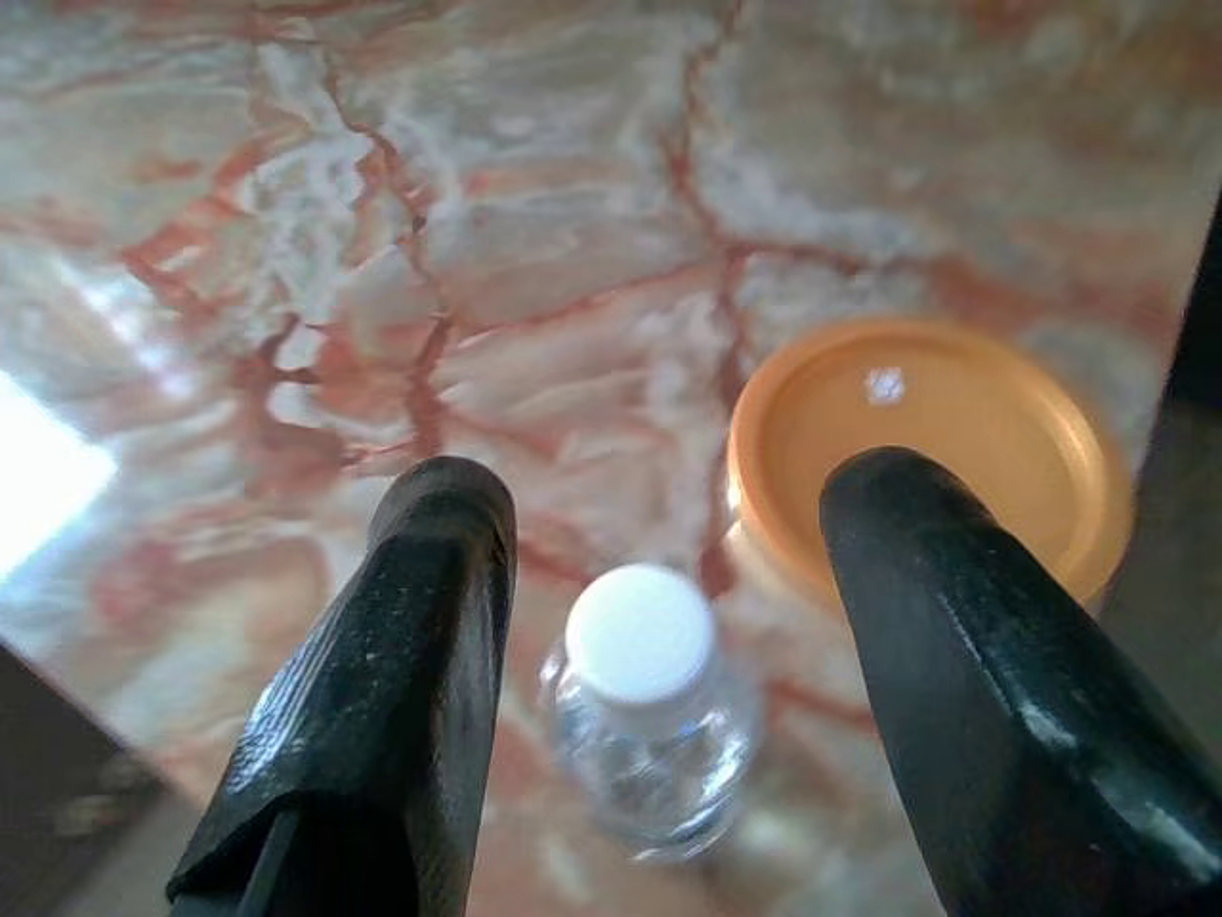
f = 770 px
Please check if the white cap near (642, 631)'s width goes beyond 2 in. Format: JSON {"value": false}
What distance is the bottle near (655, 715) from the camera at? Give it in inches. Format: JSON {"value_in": 5.8}
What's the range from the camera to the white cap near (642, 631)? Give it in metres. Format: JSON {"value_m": 0.150}
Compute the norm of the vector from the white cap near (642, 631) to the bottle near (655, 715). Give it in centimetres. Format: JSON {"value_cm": 1.6}
